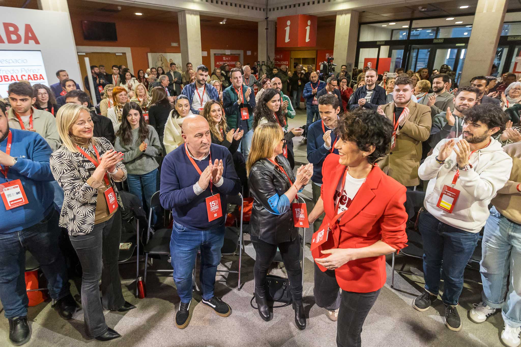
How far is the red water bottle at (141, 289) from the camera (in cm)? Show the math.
Endpoints: (140, 276), (141, 298)
Real size ≈ 20.7 cm
Size in the image = sqrt((141 - 140)^2 + (298 - 276)^2) = 22 px
Focal length ≈ 280 px
Distance = focal length * real size / size in the image = 280 * 20.7 / 22 = 263.5 cm
